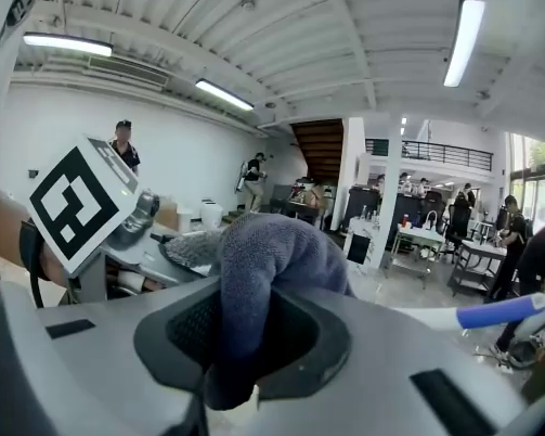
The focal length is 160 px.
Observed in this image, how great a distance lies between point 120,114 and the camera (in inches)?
70.42

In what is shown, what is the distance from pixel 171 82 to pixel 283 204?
3.27 meters

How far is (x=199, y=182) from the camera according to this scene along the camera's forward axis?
11.792 feet

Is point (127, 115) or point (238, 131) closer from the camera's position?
point (127, 115)

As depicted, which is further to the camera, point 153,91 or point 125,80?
point 153,91

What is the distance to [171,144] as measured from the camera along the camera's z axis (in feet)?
9.10

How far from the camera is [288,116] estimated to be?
319.6 centimetres

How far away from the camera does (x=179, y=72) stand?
1741 millimetres

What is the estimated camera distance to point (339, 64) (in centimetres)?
158.9

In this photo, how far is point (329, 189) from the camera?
13.205ft

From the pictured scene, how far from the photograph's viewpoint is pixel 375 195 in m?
2.79

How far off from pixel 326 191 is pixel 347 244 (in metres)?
1.88

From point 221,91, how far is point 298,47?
1.27 metres

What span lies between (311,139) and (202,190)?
121.22 inches

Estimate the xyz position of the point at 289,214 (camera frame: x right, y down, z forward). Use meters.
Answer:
(0.388, -0.081, 3.683)

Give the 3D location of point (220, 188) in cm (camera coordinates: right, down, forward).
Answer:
(-137.3, -77.8, 413.3)

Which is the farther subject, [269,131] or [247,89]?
[269,131]
